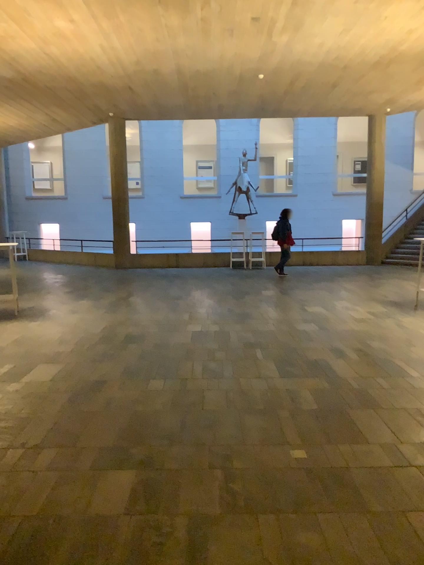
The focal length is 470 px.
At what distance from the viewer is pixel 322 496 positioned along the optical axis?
2.59 m

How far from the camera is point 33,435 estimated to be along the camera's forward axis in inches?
133

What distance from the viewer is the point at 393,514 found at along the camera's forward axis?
2.43 meters

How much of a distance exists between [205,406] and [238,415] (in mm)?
322

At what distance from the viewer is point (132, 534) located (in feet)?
7.55

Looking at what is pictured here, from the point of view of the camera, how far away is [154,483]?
2.72 metres

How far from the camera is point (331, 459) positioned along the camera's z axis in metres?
2.99

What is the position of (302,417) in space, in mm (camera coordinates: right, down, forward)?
(706, 1089, 3617)

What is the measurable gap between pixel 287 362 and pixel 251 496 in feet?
8.12

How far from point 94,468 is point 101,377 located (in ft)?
5.60

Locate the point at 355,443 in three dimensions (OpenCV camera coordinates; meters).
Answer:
(0.98, 1.14, 3.19)

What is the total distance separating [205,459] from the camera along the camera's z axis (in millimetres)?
2998

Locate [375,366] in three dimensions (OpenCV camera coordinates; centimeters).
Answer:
(169, 93, 482)

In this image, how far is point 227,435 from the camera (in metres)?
3.33

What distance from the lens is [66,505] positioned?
8.28 ft
